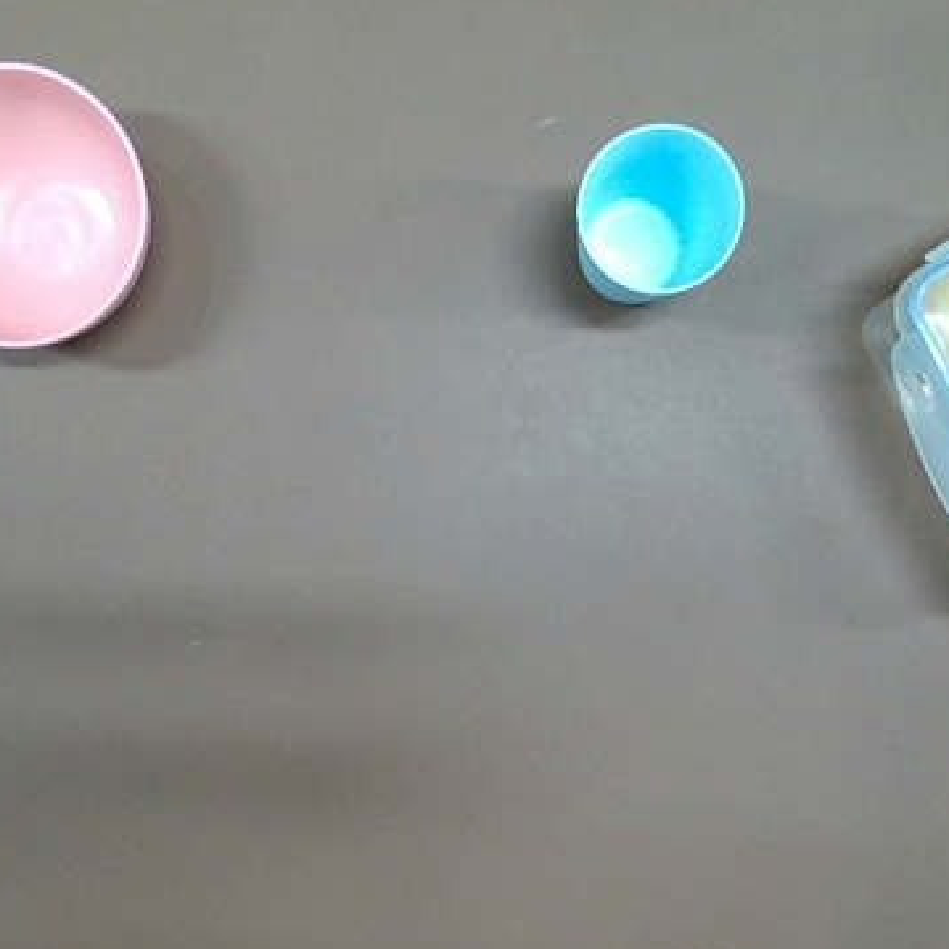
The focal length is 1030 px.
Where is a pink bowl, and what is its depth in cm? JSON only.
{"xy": [11, 207], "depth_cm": 54.0}
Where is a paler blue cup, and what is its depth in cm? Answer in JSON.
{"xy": [659, 212], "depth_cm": 54.5}
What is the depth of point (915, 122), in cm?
54.2
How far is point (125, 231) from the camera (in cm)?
53.0
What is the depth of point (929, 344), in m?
0.479
